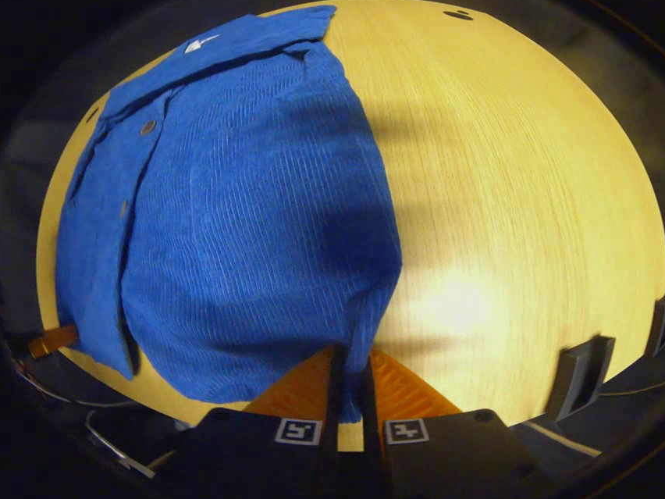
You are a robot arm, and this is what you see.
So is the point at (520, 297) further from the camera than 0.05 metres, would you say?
Yes
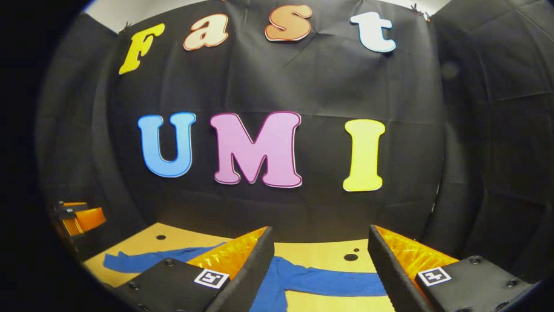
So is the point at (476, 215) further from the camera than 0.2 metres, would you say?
Yes
